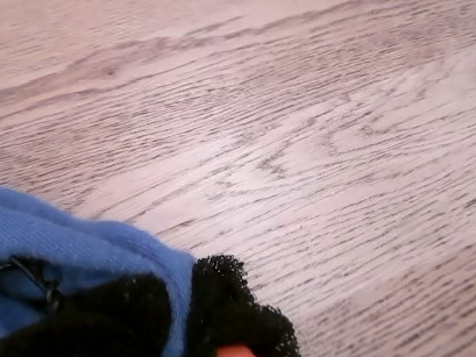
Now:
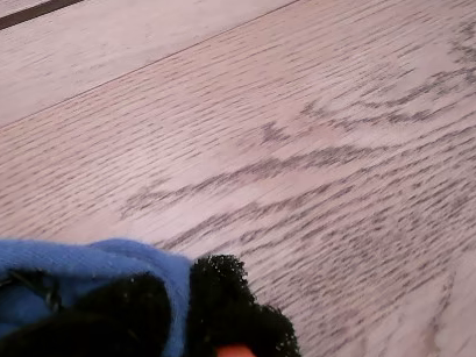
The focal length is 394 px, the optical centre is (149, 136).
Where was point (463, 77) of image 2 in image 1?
out of view
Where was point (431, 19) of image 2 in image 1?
out of view
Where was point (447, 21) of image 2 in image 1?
out of view
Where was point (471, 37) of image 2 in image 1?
out of view
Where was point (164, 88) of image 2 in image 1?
out of view
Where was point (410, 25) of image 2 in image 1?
out of view
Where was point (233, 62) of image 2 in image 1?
out of view
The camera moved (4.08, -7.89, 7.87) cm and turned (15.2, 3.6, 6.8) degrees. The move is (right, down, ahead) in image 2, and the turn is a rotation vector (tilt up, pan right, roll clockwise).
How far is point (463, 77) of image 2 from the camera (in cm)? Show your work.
In image 1: out of view, so can't triangulate
Depth ~ 14.2 cm
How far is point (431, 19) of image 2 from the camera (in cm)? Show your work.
In image 1: out of view, so can't triangulate
Depth ~ 16.3 cm
